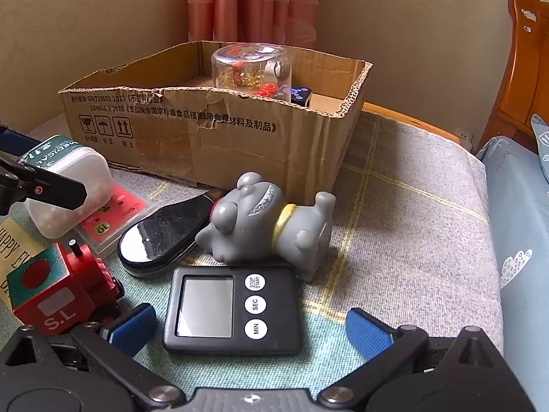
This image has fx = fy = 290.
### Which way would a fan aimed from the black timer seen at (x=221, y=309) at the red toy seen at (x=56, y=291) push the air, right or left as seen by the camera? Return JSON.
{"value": "left"}

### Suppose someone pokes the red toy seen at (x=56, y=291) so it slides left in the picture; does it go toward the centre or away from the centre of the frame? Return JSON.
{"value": "away from the centre"}

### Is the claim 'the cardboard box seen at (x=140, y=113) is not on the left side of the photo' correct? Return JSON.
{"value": "no"}

